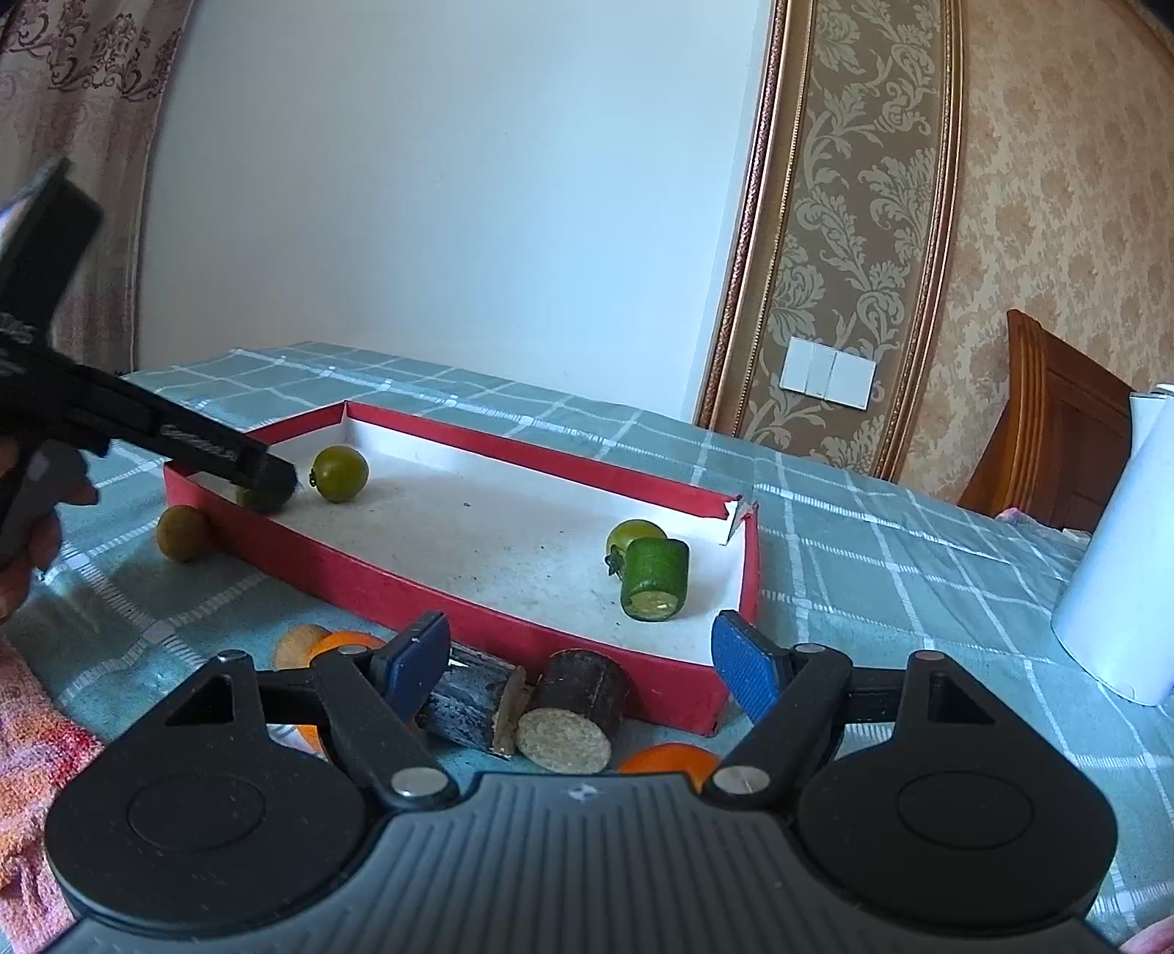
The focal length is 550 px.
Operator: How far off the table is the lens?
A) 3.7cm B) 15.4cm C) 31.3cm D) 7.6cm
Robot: B) 15.4cm
